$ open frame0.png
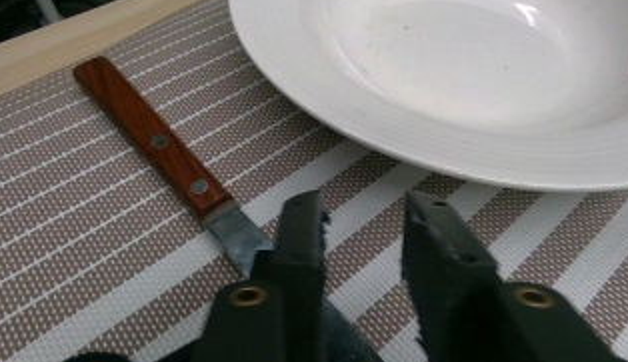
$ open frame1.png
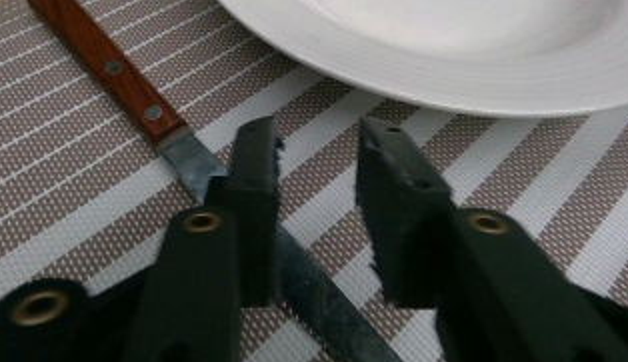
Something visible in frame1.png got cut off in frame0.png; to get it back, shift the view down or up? down
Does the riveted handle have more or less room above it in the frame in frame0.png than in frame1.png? more
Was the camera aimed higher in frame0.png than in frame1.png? yes
